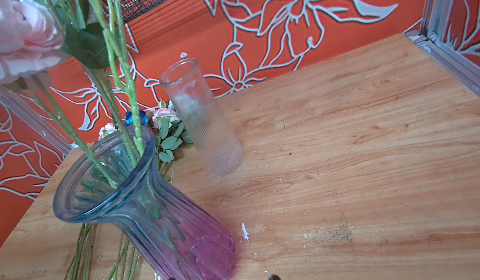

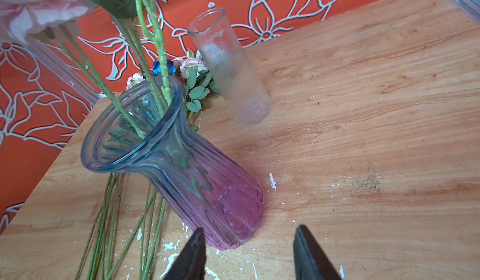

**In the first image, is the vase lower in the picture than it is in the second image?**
yes

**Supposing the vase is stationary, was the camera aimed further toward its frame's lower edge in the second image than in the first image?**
yes

